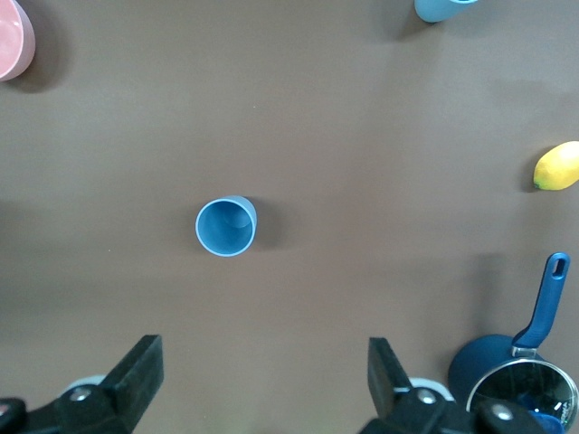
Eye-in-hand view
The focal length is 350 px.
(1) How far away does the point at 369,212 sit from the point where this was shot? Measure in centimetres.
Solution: ~55.9 cm.
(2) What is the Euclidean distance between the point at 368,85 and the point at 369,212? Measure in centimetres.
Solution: ~19.2 cm.
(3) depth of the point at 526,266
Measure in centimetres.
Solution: ~57.4 cm.
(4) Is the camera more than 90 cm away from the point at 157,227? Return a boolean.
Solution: False
